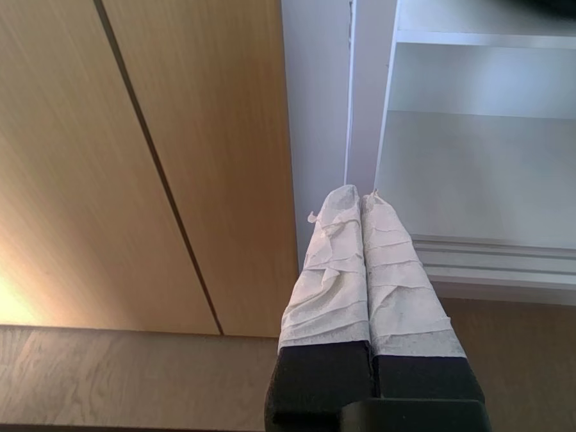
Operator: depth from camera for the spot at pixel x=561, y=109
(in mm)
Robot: It's 1158 millimetres away.
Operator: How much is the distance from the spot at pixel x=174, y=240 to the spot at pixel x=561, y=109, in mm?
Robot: Just about 1161 millimetres.
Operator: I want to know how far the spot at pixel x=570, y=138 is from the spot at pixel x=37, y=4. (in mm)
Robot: They're about 1264 millimetres apart.
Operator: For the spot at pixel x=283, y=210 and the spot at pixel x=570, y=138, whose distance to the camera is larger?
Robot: The spot at pixel x=570, y=138 is further.
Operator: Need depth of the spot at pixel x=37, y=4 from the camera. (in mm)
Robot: Somewhere near 379 millimetres.
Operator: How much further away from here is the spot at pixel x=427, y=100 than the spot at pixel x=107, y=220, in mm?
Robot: Close to 594 millimetres.
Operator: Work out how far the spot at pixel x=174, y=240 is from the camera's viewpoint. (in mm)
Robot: About 620 millimetres.
